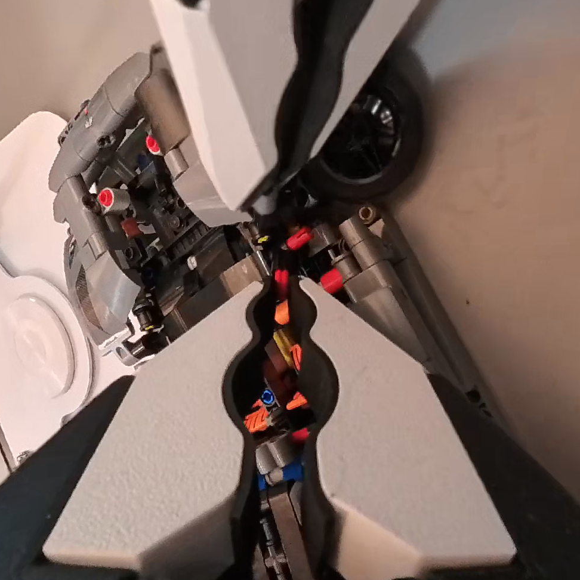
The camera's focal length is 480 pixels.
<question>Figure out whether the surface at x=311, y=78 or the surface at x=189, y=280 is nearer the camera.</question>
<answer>the surface at x=311, y=78</answer>
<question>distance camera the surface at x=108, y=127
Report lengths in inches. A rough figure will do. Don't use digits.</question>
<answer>seven inches</answer>
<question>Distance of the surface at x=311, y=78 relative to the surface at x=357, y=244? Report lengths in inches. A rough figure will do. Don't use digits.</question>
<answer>two inches</answer>
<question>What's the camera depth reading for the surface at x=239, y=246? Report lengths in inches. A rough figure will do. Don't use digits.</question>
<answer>seven inches</answer>
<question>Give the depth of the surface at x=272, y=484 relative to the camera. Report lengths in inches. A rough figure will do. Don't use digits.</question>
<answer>six inches</answer>
